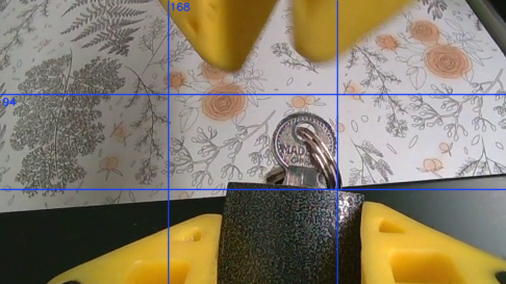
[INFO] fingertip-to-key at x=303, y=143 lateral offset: 0.4cm to the right
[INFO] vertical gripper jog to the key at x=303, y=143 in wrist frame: 1.4cm up
